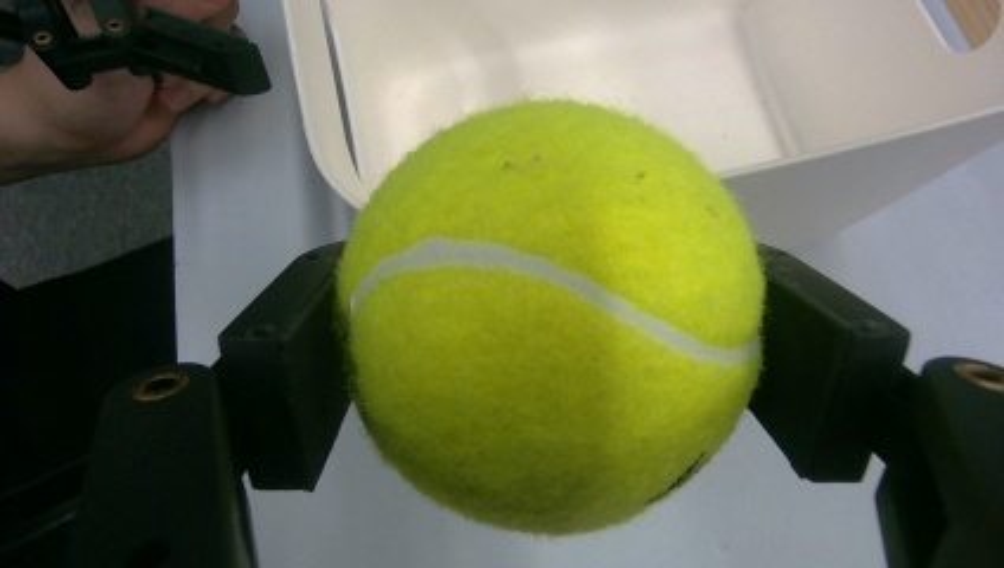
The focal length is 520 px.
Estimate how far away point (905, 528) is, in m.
0.063
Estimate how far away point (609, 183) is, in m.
0.063
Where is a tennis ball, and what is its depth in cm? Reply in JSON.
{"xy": [552, 278], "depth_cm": 6.0}
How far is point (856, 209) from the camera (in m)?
0.221
